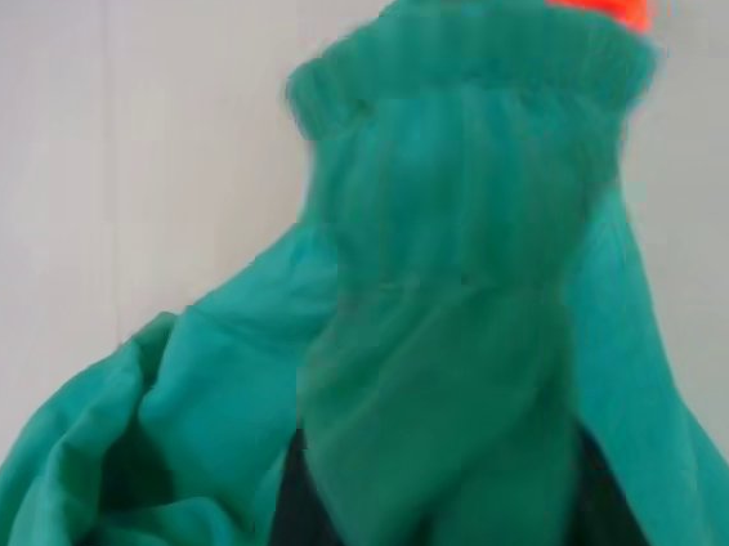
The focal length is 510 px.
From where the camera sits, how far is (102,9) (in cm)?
35.6

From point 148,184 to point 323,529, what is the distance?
267 millimetres

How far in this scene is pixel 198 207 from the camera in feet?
0.884

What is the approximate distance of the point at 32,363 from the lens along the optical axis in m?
0.270

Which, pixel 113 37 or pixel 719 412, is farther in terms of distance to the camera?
pixel 113 37

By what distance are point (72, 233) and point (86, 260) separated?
0.023m

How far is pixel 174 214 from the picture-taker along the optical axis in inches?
10.78

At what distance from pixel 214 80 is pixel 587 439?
0.952 ft

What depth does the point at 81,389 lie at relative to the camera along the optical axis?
0.163 m

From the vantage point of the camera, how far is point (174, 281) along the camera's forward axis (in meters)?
0.258

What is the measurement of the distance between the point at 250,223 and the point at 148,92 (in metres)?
0.127

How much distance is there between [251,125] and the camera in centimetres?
27.7

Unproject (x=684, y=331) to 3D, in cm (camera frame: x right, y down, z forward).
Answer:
(11.4, 2.1, 17.5)

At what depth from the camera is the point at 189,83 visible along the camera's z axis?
30.4 centimetres

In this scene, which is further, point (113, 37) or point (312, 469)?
point (113, 37)

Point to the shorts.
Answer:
(455, 363)

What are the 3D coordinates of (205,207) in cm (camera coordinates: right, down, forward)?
(-8.3, -3.4, 26.8)
